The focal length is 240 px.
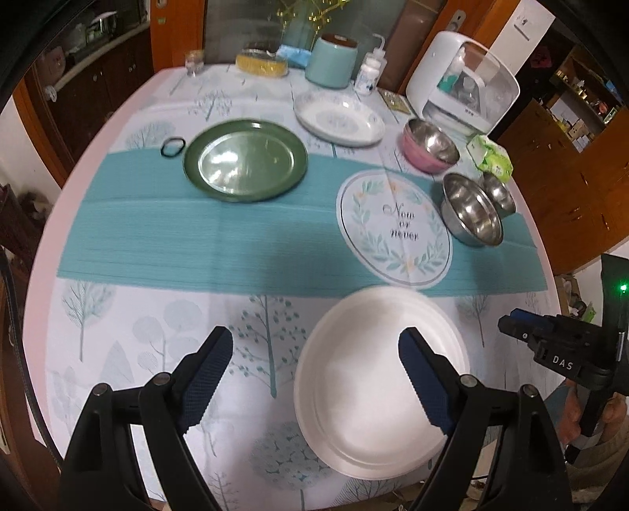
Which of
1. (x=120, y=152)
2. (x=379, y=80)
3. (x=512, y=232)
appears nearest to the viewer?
(x=120, y=152)

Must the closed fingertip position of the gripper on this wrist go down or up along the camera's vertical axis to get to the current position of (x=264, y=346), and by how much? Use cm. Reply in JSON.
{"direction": "down", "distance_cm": 4.5}

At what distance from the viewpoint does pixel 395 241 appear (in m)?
0.32

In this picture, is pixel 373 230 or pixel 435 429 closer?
pixel 435 429

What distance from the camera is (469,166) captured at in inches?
19.04

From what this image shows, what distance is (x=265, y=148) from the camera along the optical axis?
1.067ft

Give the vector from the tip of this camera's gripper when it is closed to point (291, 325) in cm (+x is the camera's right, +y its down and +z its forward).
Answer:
(-2.2, 2.7, 11.4)

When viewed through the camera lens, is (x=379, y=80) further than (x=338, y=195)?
Yes

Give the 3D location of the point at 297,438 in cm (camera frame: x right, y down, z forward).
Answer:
(-1.6, 17.3, 19.8)

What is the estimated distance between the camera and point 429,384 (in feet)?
0.25

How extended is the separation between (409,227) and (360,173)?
0.376ft

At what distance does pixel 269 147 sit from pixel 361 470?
1.410ft

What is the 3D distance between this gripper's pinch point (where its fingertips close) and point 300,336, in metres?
0.12

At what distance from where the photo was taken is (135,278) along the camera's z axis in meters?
0.22

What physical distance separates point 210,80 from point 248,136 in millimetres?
280

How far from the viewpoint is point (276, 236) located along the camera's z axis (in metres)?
0.28

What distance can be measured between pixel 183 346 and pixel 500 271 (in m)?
0.52

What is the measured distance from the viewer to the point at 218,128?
12.12 inches

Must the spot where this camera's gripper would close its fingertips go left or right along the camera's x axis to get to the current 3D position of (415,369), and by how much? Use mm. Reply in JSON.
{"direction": "right", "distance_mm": 45}

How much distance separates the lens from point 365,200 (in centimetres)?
33.6

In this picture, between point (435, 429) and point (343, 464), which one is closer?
point (343, 464)

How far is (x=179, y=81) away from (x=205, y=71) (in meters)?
0.08

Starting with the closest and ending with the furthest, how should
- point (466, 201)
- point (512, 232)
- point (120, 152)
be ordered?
point (120, 152) < point (466, 201) < point (512, 232)

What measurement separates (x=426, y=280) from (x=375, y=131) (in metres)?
0.30

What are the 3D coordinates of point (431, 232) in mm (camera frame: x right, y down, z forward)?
(185, -54, 346)

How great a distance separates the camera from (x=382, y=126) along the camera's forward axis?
39.2cm

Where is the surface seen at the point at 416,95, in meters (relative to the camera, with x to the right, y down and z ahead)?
(0.274, -0.453, 0.479)
